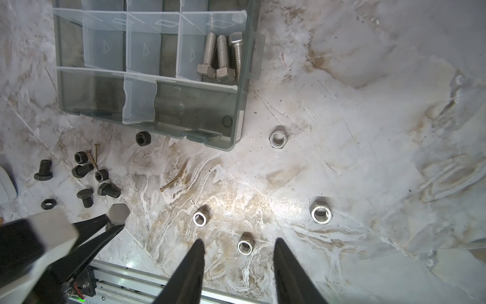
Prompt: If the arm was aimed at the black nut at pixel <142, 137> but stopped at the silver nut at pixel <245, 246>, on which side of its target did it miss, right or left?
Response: Right.

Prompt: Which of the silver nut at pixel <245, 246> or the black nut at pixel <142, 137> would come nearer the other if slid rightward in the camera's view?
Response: The black nut.

